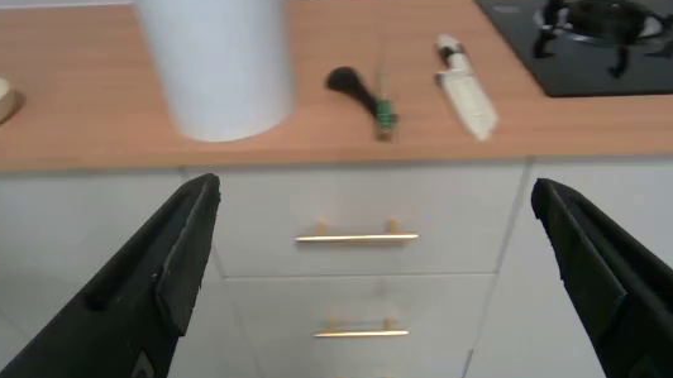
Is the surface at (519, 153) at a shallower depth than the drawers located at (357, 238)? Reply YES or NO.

YES

